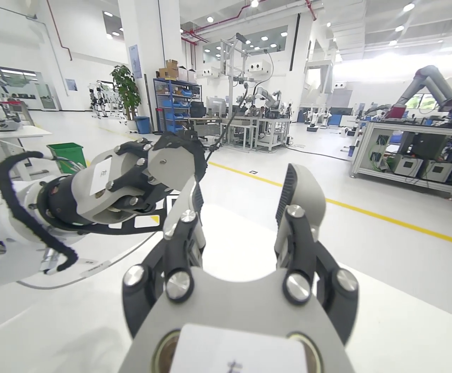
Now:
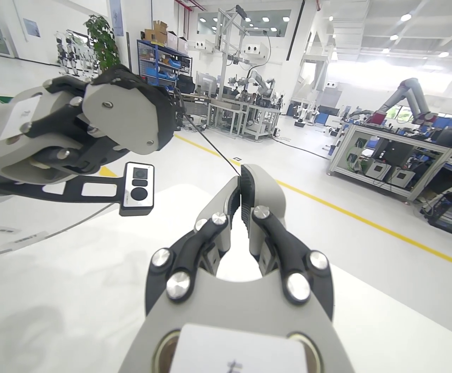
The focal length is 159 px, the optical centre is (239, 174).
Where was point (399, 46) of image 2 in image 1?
[407, 36]
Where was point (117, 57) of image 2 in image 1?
[138, 96]
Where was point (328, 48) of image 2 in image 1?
[330, 52]
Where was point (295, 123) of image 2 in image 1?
[307, 129]
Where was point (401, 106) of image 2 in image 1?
[422, 94]
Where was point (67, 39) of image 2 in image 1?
[97, 88]
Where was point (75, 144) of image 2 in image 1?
[140, 192]
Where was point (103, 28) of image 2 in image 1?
[125, 74]
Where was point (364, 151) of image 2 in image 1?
[388, 148]
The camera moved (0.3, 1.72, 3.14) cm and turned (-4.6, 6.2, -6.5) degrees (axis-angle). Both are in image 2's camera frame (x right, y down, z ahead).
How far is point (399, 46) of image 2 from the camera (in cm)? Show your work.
Match in image 1: (407, 36)
Lens distortion: small
With the camera's turn undone = (407, 36) rotated by (4.6, -6.2, 6.5) degrees = (398, 48)
Shift in y = 48 - 46 = 2 px, too small to triangulate
Estimated depth ≈ 456.8 cm
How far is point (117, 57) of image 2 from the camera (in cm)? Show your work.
Match in image 1: (138, 96)
Lens distortion: small
With the camera's turn undone = (138, 96) rotated by (4.6, -6.2, 6.5) degrees = (118, 59)
Shift in y = 59 - 57 = 2 px, too small to triangulate
Estimated depth ≈ 394.9 cm
